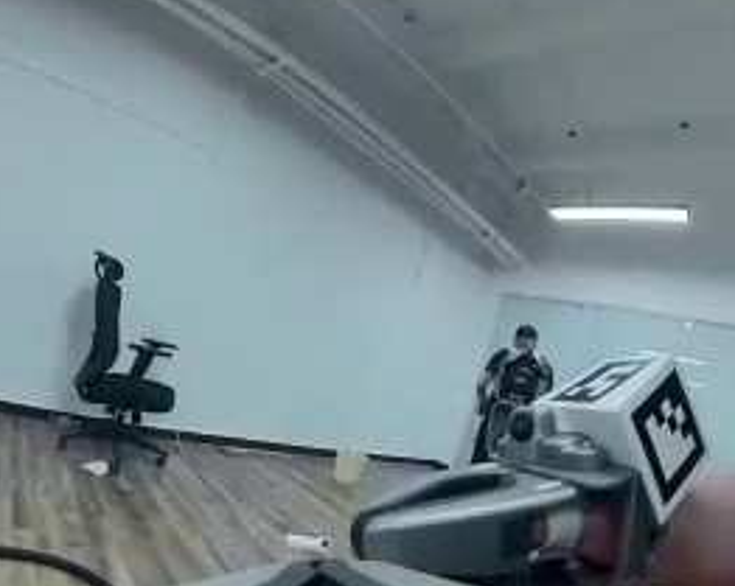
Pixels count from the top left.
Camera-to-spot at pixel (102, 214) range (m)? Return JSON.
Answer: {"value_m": 2.43}
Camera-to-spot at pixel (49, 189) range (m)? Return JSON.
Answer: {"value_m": 2.19}
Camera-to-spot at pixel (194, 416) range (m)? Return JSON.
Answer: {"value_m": 2.92}
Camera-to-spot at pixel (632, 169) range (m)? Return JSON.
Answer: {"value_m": 4.06}
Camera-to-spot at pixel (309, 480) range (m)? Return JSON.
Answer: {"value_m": 3.00}
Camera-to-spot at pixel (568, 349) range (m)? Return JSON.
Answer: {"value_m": 4.65}
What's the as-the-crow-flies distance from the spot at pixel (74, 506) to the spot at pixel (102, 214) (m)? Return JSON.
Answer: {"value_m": 1.82}
